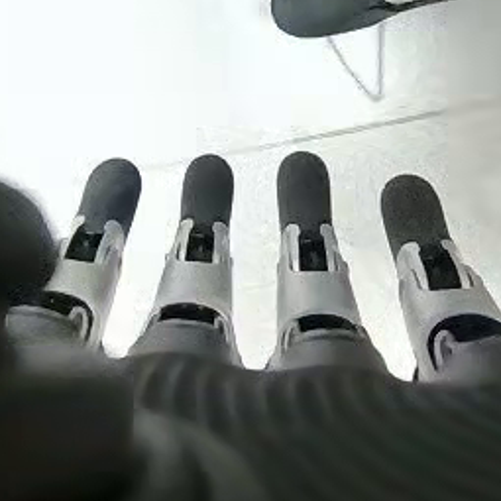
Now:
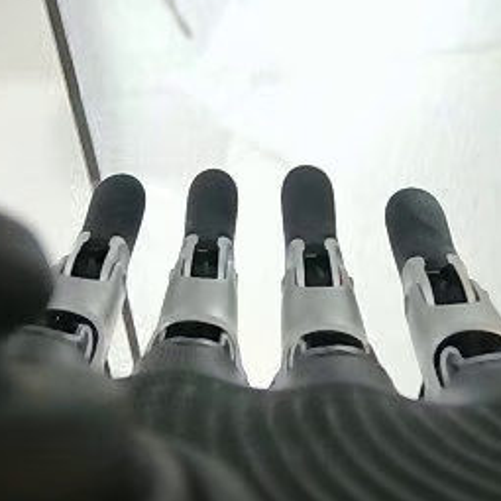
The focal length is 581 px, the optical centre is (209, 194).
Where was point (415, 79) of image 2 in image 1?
[319, 98]
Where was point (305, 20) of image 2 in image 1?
[201, 80]
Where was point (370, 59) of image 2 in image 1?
[270, 94]
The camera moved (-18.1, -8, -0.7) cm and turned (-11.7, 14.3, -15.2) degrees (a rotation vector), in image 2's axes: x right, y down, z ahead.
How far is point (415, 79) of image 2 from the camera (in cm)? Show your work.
In image 1: (319, 98)
Lens distortion: small
With the camera's turn undone = (319, 98) rotated by (11.7, -14.3, 15.2) degrees = (214, -11)
Shift in x = 214 − 415 = -201 px
Pixels from centre = 214 − 209 = 5 px
Depth = (focal length × move right − pixels from centre × move ahead) ÷ shift = (581 × (-18.1) − 5 × (-0.7)) ÷ (-201) = (-10516.1 − (-3.5)) ÷ (-201) = -10512.6 ÷ (-201) = 52.3 cm
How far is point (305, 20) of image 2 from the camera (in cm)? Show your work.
In image 1: (201, 80)
Lens distortion: small
With the camera's turn undone = (201, 80) rotated by (11.7, -14.3, 15.2) degrees = (99, -73)
Shift in x = 99 − 305 = -206 px
Pixels from centre = 99 − 209 = -110 px
Depth = (focal length × move right − pixels from centre × move ahead) ÷ shift = (581 × (-18.1) − (-110) × (-0.7)) ÷ (-206) = (-10516.1 − 77) ÷ (-206) = -10593.1 ÷ (-206) = 51.4 cm
